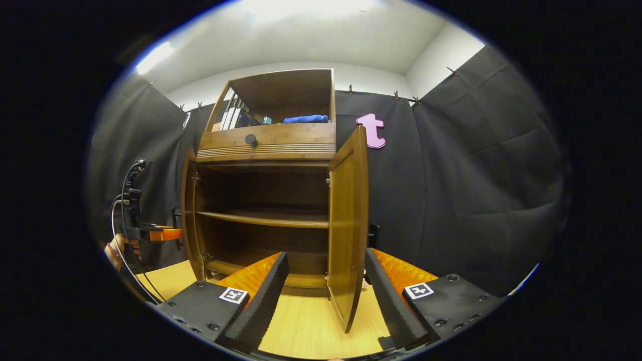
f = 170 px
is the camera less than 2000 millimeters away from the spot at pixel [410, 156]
Yes
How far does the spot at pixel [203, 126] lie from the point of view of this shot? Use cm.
96.2 centimeters or so.
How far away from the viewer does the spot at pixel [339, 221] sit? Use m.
Depth: 0.372 meters.
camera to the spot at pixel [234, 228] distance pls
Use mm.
Its depth is about 826 millimeters.
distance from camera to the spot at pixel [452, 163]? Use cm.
Its depth is about 75.1 centimeters.
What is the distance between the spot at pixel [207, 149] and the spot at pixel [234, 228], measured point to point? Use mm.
Just about 557 millimeters.
